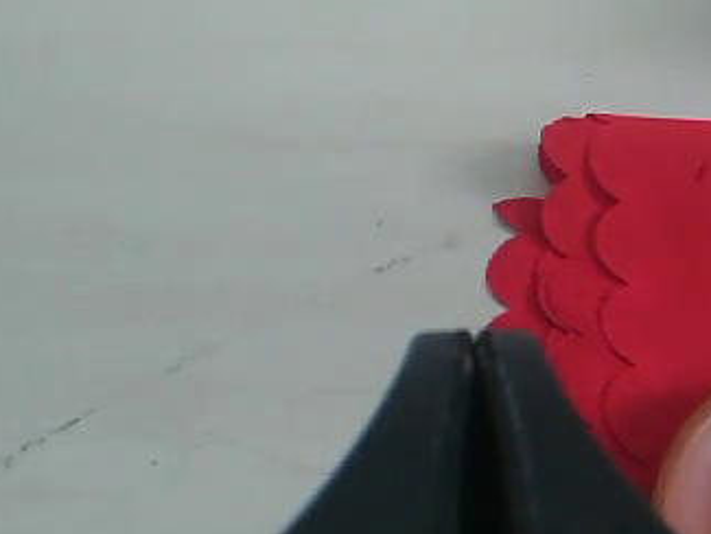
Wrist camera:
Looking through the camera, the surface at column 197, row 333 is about 35.5 cm away.
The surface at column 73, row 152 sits 42.4 cm from the camera.
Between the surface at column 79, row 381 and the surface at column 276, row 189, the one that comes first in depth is the surface at column 79, row 381.
